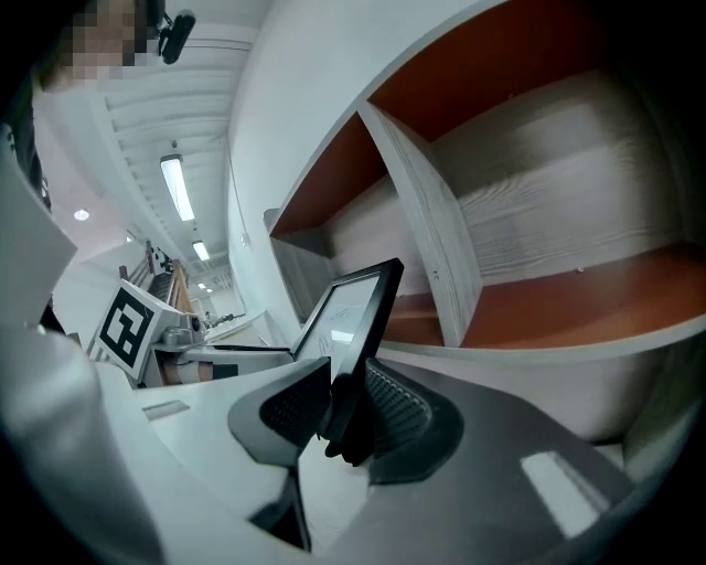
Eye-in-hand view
How far is the divider seen at <425, 232> from me, looking through this camera?
=> 10.2 cm.
How far apart, point to point, are the spot at <270, 295> and the divider seen at <425, 232>?
=> 116.6 cm.
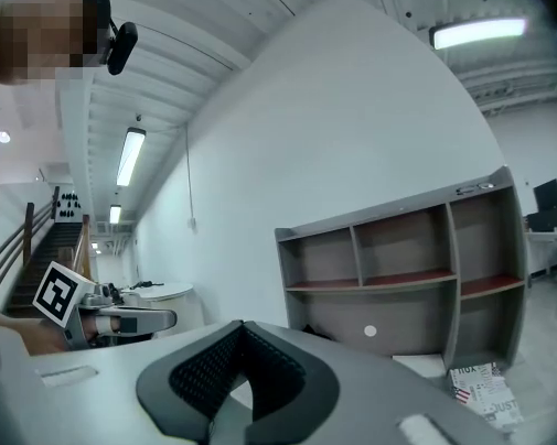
How far is the spot at <178, 238> from me, looking through this camera?
=> 164.6 cm.
How far apart, point to point, are the spot at <277, 193> and the spot at <195, 173>?
=> 100.2 cm.
